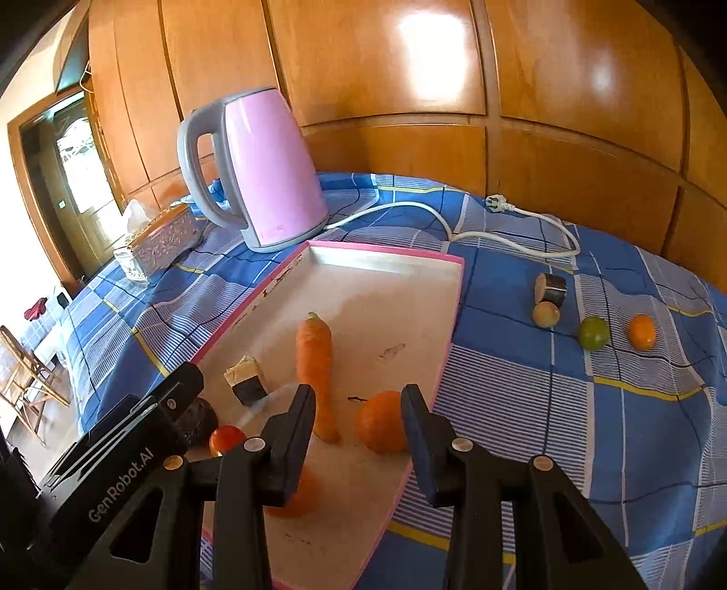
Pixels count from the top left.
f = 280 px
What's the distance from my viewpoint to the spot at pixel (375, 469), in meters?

The depth is 0.154 meters.

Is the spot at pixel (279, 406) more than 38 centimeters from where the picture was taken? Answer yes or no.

no

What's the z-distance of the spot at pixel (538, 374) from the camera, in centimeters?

Looks like 18.9 centimeters.

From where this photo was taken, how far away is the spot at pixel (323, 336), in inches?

8.3 inches.

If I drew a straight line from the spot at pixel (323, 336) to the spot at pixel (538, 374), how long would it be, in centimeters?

About 17.7 centimeters, straight-line.

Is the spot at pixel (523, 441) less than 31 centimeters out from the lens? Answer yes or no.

yes

